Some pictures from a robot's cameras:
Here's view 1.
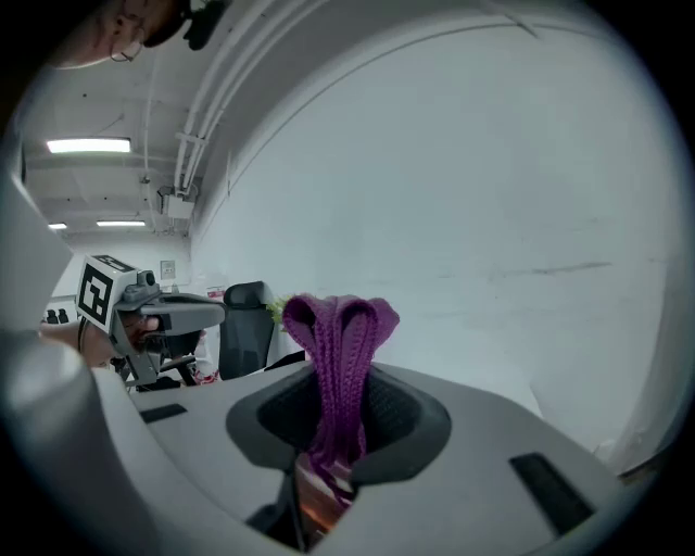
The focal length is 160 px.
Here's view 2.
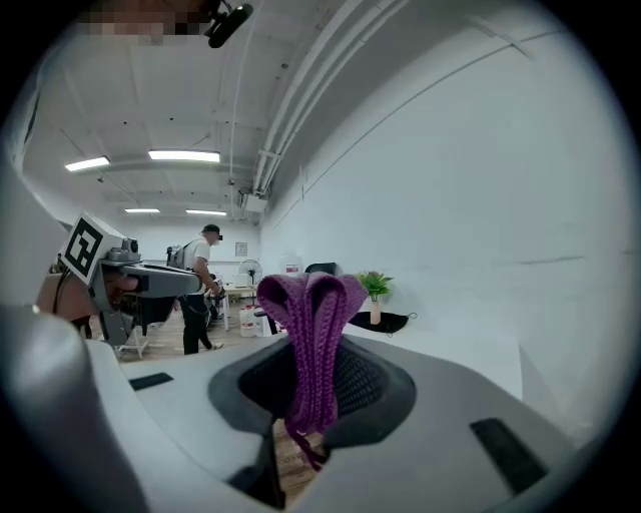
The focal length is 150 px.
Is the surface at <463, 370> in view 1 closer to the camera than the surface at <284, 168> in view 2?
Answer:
Yes.
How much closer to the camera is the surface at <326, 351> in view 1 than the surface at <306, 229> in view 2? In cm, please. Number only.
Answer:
186.3
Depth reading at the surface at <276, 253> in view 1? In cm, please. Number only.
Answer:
88.0
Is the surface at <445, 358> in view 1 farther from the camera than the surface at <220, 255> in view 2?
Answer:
No.
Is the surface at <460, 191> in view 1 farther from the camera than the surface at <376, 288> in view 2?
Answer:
No.
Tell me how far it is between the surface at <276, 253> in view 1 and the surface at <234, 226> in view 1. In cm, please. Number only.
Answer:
80.9
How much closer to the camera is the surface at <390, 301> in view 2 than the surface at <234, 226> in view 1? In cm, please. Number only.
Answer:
40.7
